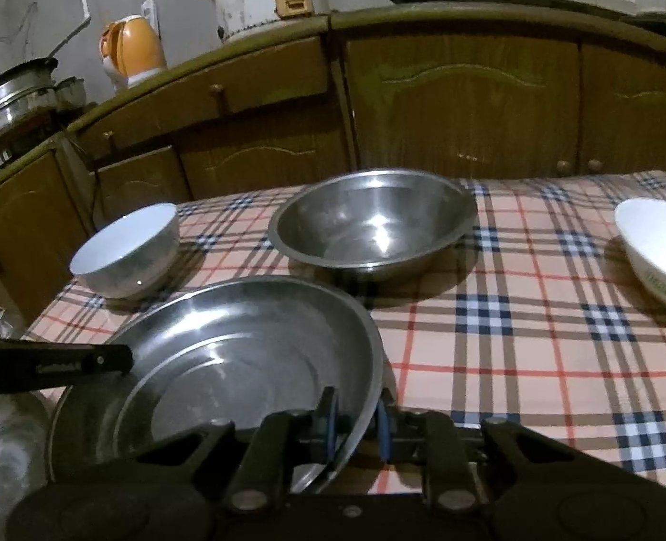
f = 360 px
> The point at [74, 432] — depth? A rough figure will do.
146 mm
> Depth comparison between the point at [372, 39] and the point at [499, 278]: which is farther?
The point at [372, 39]
> Judging by depth only, is the point at [198, 225] nearer to the viewer than the point at [551, 290]? Return a boolean.
False
> I'd like to know the distance between the point at [133, 313] and the point at [198, 225]. A rough figure will do.
172 mm
> What is the depth value of the point at [133, 313]? A rough figure will do.
315 mm
> Give the depth of the point at [252, 351] relative to the camera. A rough figure will do.
210 mm
